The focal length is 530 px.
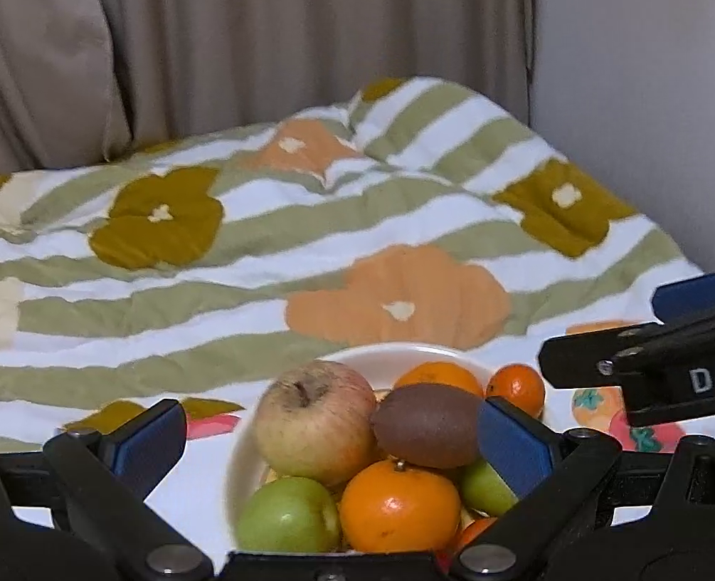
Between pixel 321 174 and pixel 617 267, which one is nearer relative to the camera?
pixel 617 267

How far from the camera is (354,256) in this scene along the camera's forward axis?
2.518ft

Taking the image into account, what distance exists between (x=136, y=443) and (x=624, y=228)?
0.769 m

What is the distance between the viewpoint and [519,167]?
3.041 feet

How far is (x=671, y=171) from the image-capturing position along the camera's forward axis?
0.921 m

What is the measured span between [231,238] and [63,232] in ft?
1.193

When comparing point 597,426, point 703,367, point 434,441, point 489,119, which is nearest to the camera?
point 703,367

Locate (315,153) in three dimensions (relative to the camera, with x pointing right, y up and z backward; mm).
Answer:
(-83, 274, -1036)

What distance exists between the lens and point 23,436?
566 millimetres

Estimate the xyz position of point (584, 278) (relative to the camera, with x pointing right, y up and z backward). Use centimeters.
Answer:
(32.0, 1.7, -70.0)

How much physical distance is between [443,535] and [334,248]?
572 millimetres

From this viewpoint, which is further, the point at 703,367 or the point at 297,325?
the point at 297,325

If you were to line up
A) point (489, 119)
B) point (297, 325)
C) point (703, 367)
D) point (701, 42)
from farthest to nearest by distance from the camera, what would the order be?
1. point (489, 119)
2. point (701, 42)
3. point (297, 325)
4. point (703, 367)

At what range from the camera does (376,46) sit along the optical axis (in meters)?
1.233

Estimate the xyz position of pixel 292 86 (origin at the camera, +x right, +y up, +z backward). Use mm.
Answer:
(-159, 504, -1239)

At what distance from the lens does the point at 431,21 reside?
122.9 cm

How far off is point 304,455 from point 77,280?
682 millimetres

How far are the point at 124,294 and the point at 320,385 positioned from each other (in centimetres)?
58.1

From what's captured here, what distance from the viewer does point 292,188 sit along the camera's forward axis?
2.789 ft

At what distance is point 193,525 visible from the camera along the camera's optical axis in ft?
0.950

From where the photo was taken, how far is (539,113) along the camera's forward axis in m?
1.329

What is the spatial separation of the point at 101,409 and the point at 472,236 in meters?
0.565

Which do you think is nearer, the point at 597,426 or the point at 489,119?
the point at 597,426
